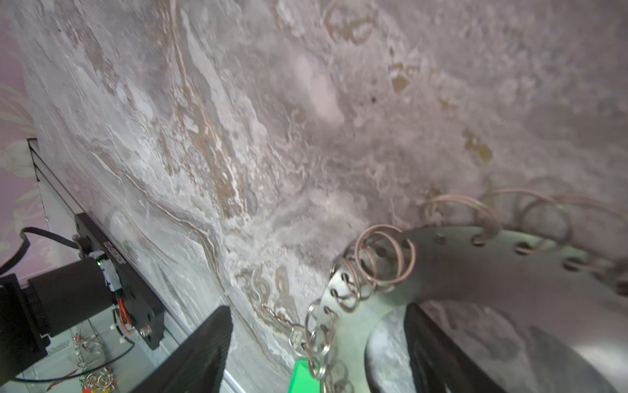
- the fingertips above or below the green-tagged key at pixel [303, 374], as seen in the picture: Above.
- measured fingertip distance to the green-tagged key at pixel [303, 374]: 5.4cm.
